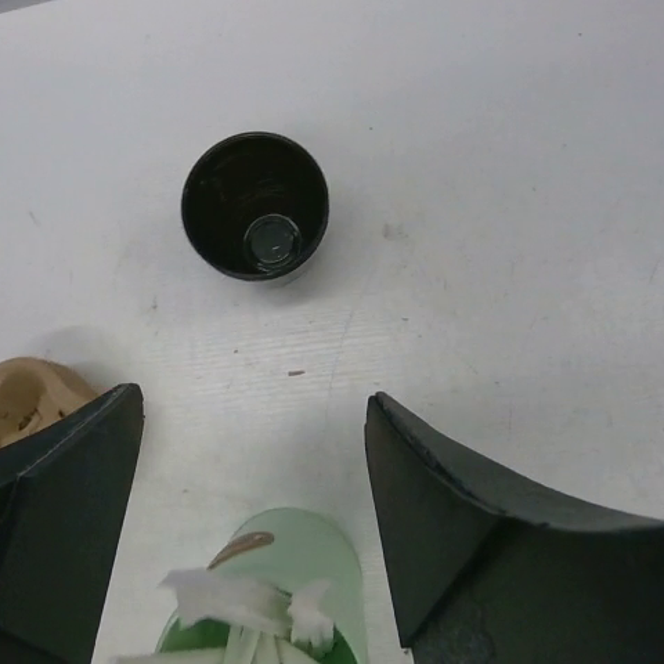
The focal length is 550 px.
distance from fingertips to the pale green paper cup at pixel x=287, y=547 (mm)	192
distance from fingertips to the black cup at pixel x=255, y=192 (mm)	268
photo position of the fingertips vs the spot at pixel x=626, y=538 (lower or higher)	higher
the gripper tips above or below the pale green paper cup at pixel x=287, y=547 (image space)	above
